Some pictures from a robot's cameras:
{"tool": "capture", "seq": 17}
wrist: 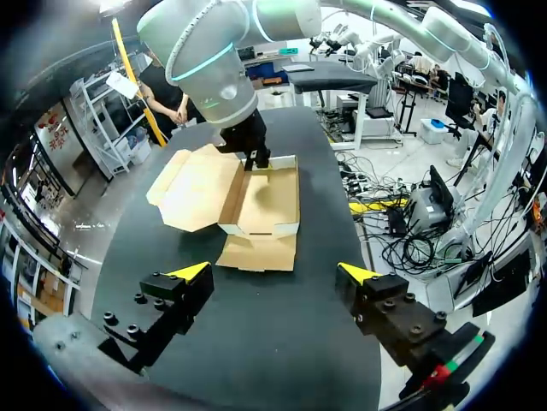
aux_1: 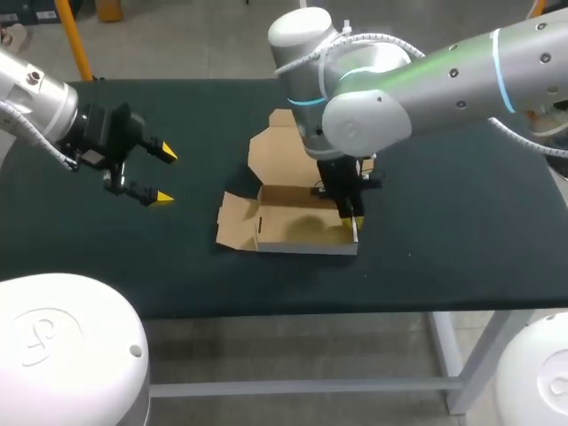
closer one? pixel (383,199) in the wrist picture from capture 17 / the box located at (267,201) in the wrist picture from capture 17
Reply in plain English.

Of pixel (383,199) in the wrist picture from capture 17 and the box located at (267,201) in the wrist picture from capture 17, the lower depth value goes to the box located at (267,201) in the wrist picture from capture 17.

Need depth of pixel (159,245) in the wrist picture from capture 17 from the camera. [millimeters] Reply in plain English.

Measured from the camera, pixel (159,245) in the wrist picture from capture 17 is 356 millimeters away.

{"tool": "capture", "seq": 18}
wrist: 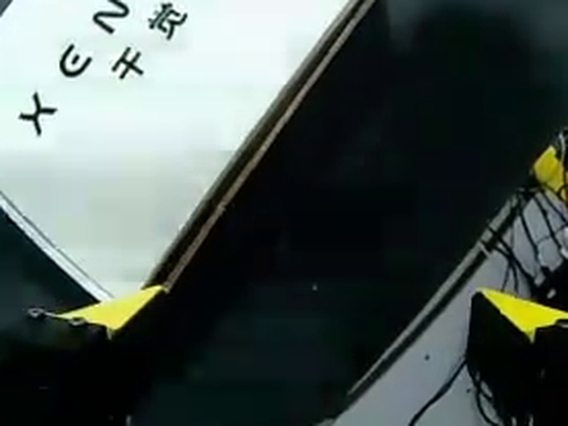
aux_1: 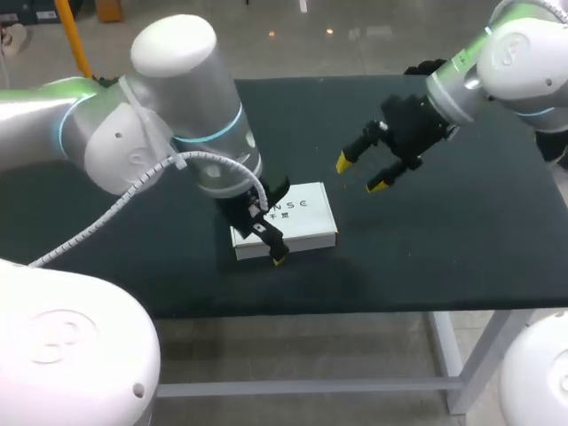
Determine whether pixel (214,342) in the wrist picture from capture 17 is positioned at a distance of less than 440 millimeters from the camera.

Yep

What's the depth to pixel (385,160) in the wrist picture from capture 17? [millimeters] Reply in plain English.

Pixel (385,160) in the wrist picture from capture 17 sits 1529 millimeters from the camera.

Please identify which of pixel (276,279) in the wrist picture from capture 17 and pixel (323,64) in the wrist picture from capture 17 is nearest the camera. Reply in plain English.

Pixel (276,279) in the wrist picture from capture 17 and pixel (323,64) in the wrist picture from capture 17 differ in depth, and the closer of them is pixel (276,279) in the wrist picture from capture 17.

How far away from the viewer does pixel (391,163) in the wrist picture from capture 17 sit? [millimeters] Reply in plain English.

Looking through the camera, pixel (391,163) in the wrist picture from capture 17 is about 1498 millimeters away.

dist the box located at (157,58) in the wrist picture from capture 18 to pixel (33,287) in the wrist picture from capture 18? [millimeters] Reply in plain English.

As the crow flies, the box located at (157,58) in the wrist picture from capture 18 to pixel (33,287) in the wrist picture from capture 18 is 135 millimeters.

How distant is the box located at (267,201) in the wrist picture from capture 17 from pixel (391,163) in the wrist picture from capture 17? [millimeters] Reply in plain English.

Pixel (391,163) in the wrist picture from capture 17 and the box located at (267,201) in the wrist picture from capture 17 are 1654 millimeters apart.

